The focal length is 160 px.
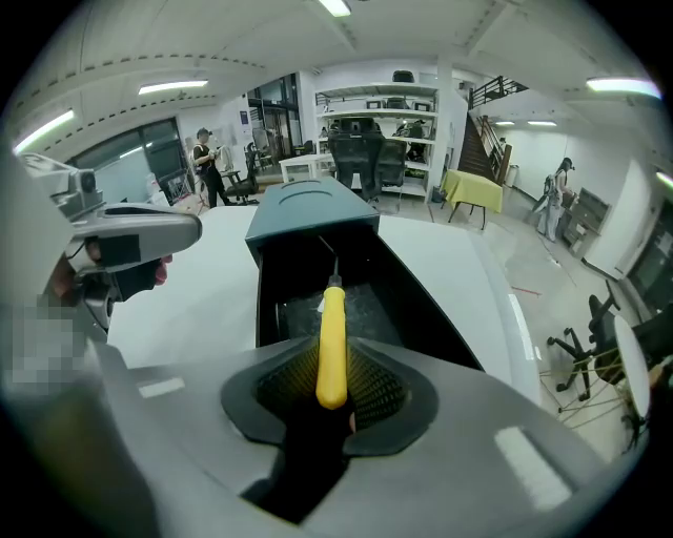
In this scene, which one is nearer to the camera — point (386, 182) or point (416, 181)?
point (386, 182)

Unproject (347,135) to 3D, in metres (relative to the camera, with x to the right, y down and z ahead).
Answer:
(0.100, -1.081, 1.139)

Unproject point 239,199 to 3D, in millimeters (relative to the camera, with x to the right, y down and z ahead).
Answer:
(-1704, -1116, 2454)

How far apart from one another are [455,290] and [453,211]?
2261 mm

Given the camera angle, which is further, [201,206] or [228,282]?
[201,206]

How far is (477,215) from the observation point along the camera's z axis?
205.6cm

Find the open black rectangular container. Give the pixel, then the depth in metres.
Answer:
[276, 284], 0.176 metres

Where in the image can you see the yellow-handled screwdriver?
[330, 340]

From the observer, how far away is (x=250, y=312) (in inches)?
6.45

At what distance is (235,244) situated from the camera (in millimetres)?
270

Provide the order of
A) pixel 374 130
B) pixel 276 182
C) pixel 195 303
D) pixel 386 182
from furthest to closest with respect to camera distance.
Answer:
pixel 276 182 > pixel 386 182 > pixel 374 130 > pixel 195 303

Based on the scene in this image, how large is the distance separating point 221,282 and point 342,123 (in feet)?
5.15

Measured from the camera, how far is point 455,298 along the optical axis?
157 mm

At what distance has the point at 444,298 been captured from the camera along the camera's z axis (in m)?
0.16

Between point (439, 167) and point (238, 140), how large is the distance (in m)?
5.19

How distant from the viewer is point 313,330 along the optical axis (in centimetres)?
14.8

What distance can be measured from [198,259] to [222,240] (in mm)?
63

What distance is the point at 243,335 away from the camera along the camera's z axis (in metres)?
0.14

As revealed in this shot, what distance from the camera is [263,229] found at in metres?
0.16
